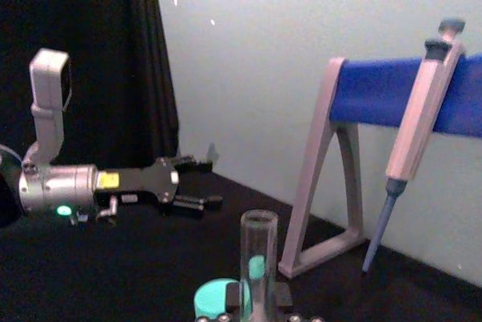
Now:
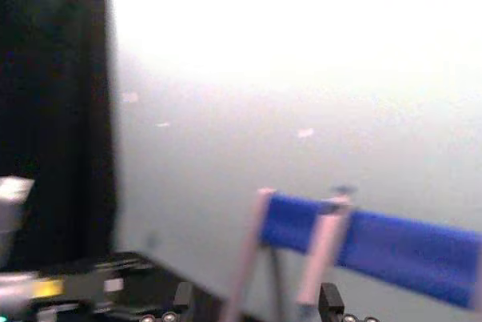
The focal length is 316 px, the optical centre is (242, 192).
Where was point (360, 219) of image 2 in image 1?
[470, 67]
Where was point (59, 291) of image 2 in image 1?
[120, 183]
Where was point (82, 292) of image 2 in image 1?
[140, 183]
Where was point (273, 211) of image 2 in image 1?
[345, 84]
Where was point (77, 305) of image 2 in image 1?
[138, 196]
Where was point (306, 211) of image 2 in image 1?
[391, 71]
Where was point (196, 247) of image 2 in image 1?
[255, 154]
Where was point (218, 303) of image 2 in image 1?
[280, 209]
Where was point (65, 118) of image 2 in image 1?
[110, 30]
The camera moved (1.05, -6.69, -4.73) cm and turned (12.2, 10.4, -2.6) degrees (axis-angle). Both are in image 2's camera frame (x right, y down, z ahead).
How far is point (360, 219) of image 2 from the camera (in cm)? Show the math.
Match in image 1: (470, 67)
Lens distortion: small
Corrected for the turn = (470, 67) rotated by (-12.2, -10.4, 2.6) degrees = (386, 156)
Disparity in y = 156 - 219 = -63 px
Pixels from centre = 156 - 192 = -36 px
Depth = (focal length * move down - pixels from centre * move ahead) / disparity = (316 * (-6.69) - (-36) * (-4.73)) / (-63) = (-2114.04 - 170.28) / (-63) = -2284.32 / (-63) = 36.3 cm
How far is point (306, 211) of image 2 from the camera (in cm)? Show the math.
Match in image 1: (391, 71)
Lens distortion: small
Corrected for the turn = (391, 71) rotated by (-12.2, -10.4, 2.6) degrees = (323, 153)
Disparity in y = 153 - 211 = -58 px
Pixels from centre = 153 - 192 = -39 px
Depth = (focal length * move down - pixels from centre * move ahead) / disparity = (316 * (-6.69) - (-39) * (-4.73)) / (-58) = (-2114.04 - 184.47) / (-58) = -2298.51 / (-58) = 39.6 cm
